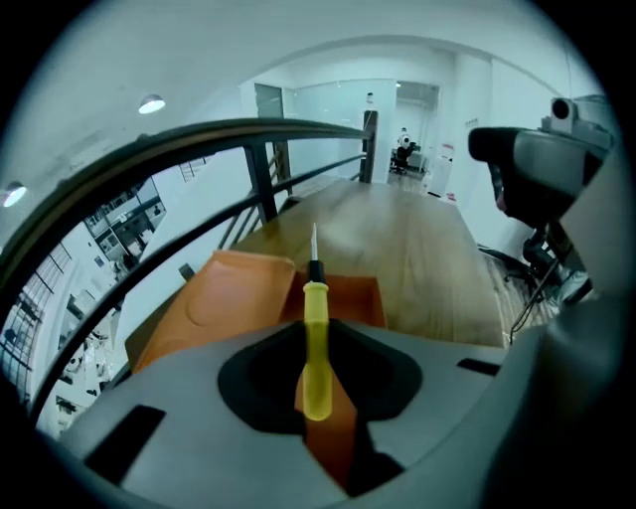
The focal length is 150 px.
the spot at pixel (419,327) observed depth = 17.6cm
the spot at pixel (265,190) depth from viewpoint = 47.3cm
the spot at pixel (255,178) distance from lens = 43.0cm
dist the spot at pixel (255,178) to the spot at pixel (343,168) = 336.0cm
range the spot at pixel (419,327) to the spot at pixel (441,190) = 303.1cm
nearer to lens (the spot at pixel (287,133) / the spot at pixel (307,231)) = The spot at pixel (307,231)
